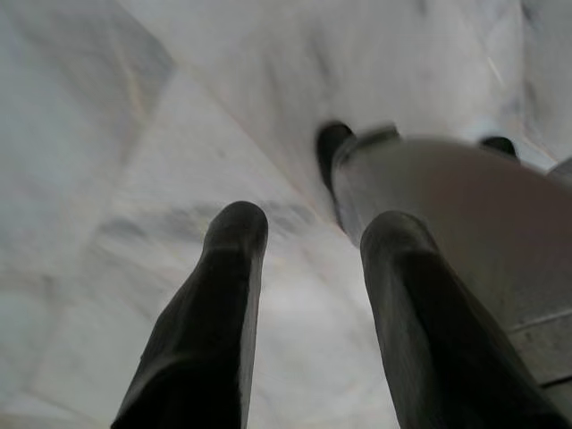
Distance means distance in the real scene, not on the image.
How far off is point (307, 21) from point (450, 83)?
0.245 metres

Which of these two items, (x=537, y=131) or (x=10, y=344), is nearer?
(x=537, y=131)

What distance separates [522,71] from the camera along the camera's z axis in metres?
0.571

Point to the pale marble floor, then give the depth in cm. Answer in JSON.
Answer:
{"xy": [135, 134], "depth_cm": 58.8}

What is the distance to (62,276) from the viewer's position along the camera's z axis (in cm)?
66.2

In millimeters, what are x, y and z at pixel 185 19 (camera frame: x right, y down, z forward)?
(-157, -296, 546)

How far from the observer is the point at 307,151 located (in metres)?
0.598

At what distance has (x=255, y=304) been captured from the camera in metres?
0.084

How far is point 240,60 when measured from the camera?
56.1cm

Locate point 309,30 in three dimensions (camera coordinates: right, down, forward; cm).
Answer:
(3.1, -28.2, 55.3)

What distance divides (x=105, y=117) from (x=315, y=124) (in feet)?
1.117

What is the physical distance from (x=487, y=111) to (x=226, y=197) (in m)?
0.451

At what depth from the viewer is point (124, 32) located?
55.1 centimetres

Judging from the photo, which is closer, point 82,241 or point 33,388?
point 82,241

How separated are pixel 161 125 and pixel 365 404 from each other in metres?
0.659

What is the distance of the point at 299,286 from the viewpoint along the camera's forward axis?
0.658 metres

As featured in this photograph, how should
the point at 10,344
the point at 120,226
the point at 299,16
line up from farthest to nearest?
the point at 10,344
the point at 120,226
the point at 299,16

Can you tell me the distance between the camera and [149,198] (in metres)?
0.615
